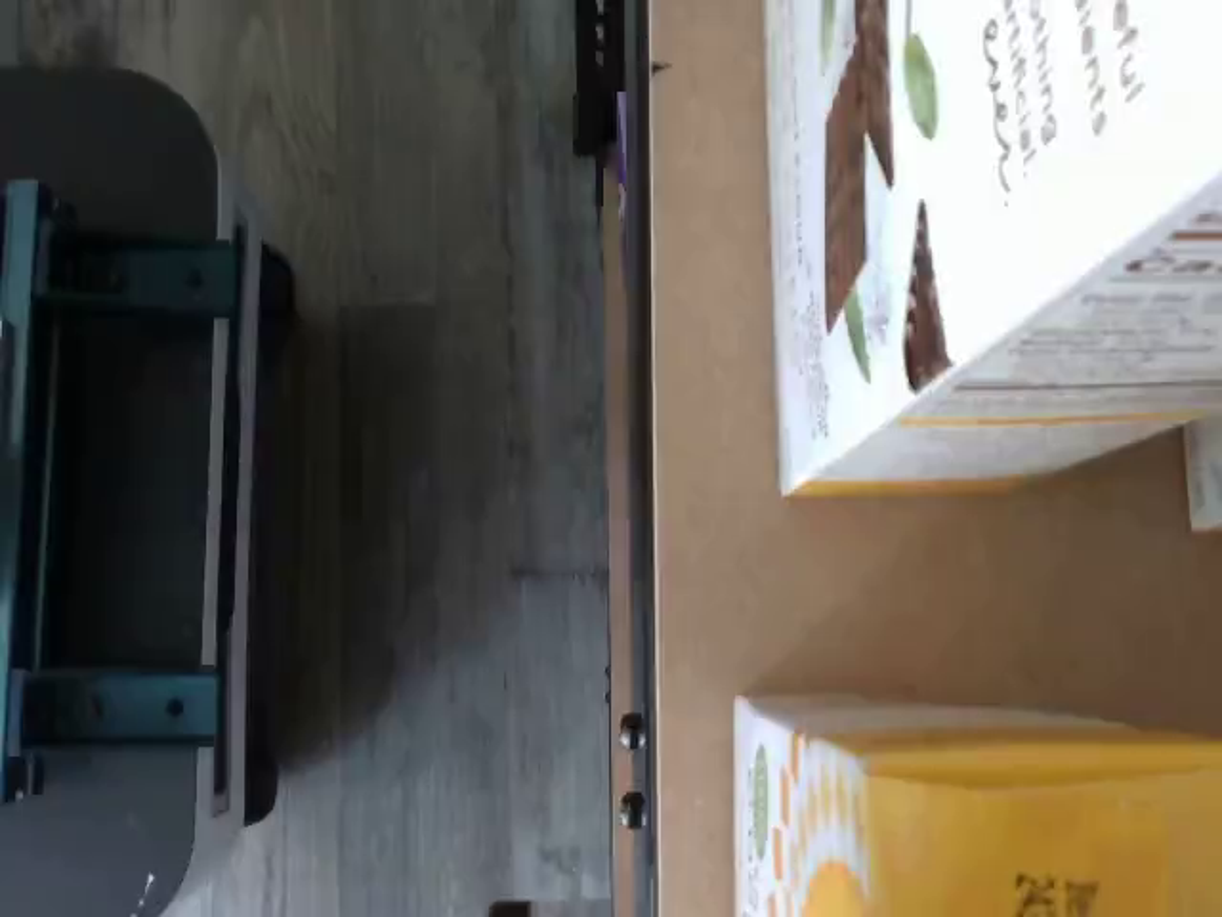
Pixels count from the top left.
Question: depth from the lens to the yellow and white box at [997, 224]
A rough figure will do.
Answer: 119mm

